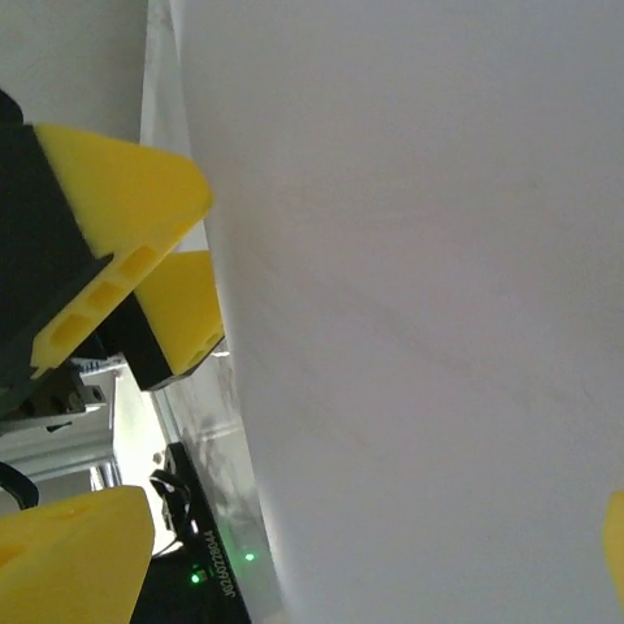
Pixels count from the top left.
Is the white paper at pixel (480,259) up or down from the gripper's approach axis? up
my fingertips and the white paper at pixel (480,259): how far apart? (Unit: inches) 2.4
